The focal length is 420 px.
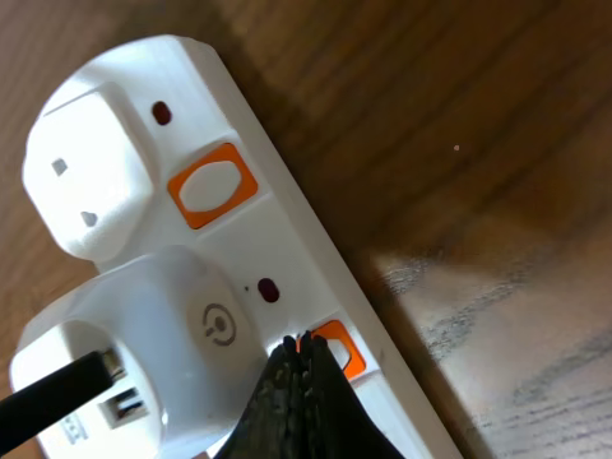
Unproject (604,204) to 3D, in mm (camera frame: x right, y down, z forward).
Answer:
(70, -6, 99)

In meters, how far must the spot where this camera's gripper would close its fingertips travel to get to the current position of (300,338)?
0.015

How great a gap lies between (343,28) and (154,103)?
5.5cm

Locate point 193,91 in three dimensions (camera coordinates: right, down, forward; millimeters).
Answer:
(-30, -37, 108)

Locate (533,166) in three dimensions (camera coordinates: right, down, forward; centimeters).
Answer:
(5.5, -1.5, 10.3)

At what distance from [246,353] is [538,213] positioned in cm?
7.9

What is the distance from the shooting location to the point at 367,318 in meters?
0.119

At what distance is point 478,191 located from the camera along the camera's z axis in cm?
10.8

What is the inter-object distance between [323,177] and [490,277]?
0.053m

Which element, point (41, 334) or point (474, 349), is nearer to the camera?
point (41, 334)

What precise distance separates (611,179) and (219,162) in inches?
3.69

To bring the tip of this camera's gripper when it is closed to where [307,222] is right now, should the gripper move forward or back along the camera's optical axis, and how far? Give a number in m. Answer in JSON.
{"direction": "forward", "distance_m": 0.022}

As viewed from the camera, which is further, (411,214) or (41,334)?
(411,214)

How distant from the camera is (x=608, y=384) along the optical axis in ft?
0.351

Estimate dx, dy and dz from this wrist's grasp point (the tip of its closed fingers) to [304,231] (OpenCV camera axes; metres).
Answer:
(0.005, -0.034, 0.018)

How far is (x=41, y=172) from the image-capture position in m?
0.124

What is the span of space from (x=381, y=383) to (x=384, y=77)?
0.081m

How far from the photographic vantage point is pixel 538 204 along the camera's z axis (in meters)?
0.104

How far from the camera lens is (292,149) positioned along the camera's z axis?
0.124m

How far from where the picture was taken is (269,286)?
109 mm

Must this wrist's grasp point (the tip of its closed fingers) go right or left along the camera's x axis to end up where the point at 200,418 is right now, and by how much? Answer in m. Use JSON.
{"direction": "left", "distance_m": 0.017}

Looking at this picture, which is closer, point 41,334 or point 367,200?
point 41,334

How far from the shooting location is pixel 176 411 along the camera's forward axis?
84 millimetres

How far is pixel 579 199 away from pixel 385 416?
2.87 inches

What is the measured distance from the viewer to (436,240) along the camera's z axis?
0.115 metres
